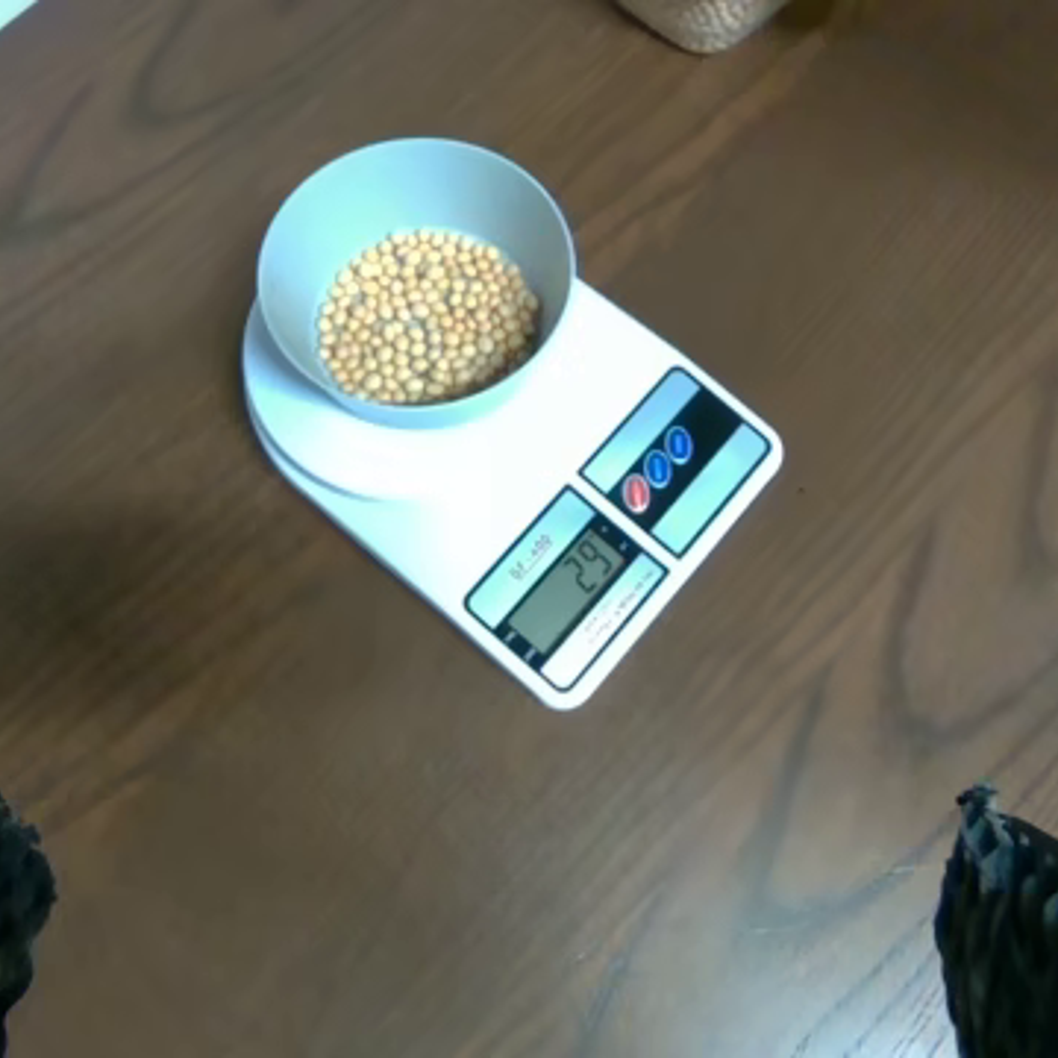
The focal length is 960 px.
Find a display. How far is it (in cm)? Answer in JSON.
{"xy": [545, 615], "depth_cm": 38.6}
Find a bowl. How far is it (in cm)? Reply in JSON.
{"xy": [404, 186], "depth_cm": 39.6}
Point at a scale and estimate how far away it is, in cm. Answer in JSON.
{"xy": [545, 512], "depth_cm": 39.6}
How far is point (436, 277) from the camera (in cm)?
40.3
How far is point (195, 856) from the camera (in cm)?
37.5
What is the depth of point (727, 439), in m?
0.410
